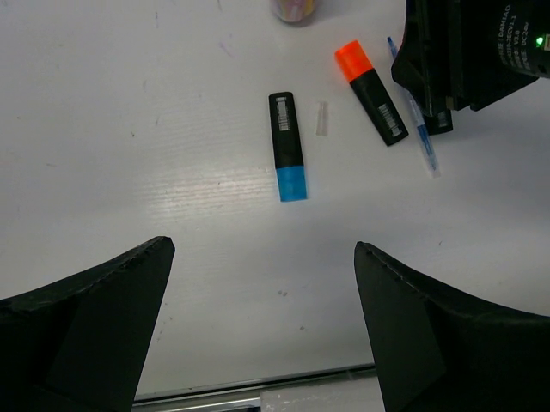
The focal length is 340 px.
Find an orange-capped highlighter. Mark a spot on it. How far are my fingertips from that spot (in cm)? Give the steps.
Where the fingertips would meet: pixel (261, 246), depth ≈ 14.9 cm
Orange-capped highlighter: pixel (357, 69), depth ≈ 31.6 cm
Forward = object depth - fingertip depth = 31.6 - 14.9 = 16.7 cm
Right of the fingertips ≈ 8.4 cm
Down from the fingertips ≈ -14.9 cm
Straight-line distance = √(forward² + right² + down²) = √(16.7² + 8.4² + (-14.9)²) = 23.9 cm
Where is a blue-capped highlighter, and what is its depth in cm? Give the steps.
Location: (285, 132)
Opposite edges: (279, 92), (294, 200)
Apparent size = √((294 - 279)² + (200 - 92)²) = 109 px
Actual size ≈ 10.4 cm
Distance = focal length · actual size / apparent size = 340 · 10.4 / 109 = 32.4 cm
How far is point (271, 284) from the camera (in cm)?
33.7
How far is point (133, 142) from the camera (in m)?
0.34
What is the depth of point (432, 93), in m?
0.22
